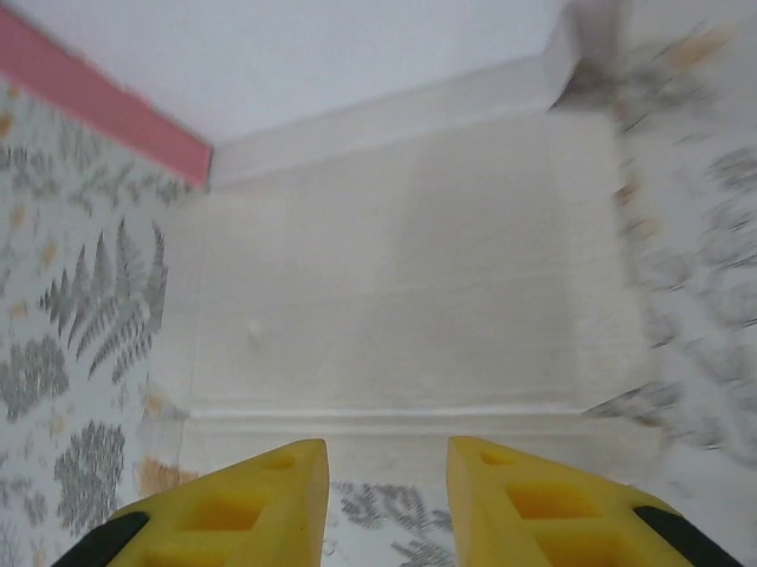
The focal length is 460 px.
Which side of the fingers is the box at (402, 284) on, and how far over? Roughly is fine. right by 9 mm
Question for the scene: gripper goes 300 mm ahead in its facing direction — is the box at (402, 284) still beyond it? Reply YES or NO. NO
